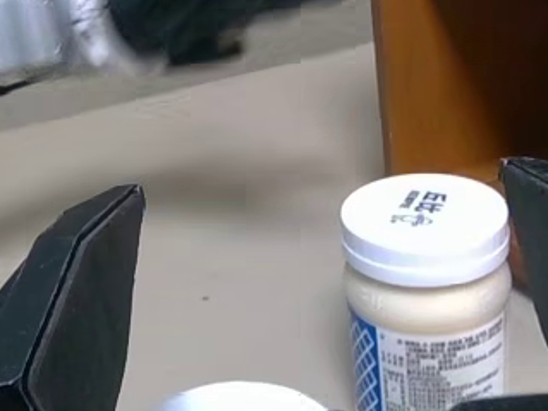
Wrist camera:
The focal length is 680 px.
Query: Say the depth of the white bottle seen at (423,286). (Unit: centimeters) Round it. Just the number.
Result: 21
Query: Say the depth of the spot at pixel (107,404). (Unit: centimeters) Round it. Just the number.
Result: 9
Query: Say the depth of the spot at pixel (409,62). (Unit: centimeters) Round it. Just the number.
Result: 37
Query: Say the depth of the spot at pixel (387,207). (Unit: centimeters) Round it. Just the number.
Result: 23
Query: Say the depth of the spot at pixel (110,57). (Unit: centimeters) Round it. Just the number.
Result: 33
Query: Say the depth of the spot at pixel (47,294). (Unit: centimeters) Round it. Just the number.
Result: 8
